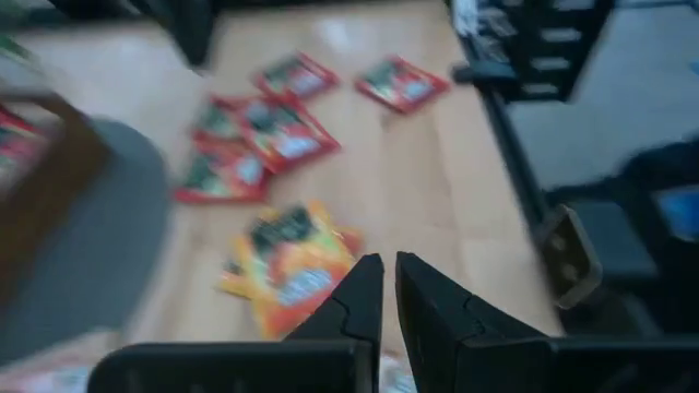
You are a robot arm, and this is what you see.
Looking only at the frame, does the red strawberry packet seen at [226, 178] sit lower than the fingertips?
No.
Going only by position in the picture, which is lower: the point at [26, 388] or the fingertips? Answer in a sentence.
The point at [26, 388] is lower in the picture.
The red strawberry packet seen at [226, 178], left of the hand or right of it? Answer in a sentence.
Aligning the TCP with the red strawberry packet seen at [226, 178] requires a shift to the left.
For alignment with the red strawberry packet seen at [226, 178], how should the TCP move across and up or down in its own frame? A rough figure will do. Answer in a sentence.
The sideways and vertical offset from the gripper's axis to the red strawberry packet seen at [226, 178] is 111 mm left and 24 mm down.
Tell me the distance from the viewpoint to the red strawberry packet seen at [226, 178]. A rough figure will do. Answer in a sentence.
From the viewpoint of this photo, the red strawberry packet seen at [226, 178] is 280 mm away.
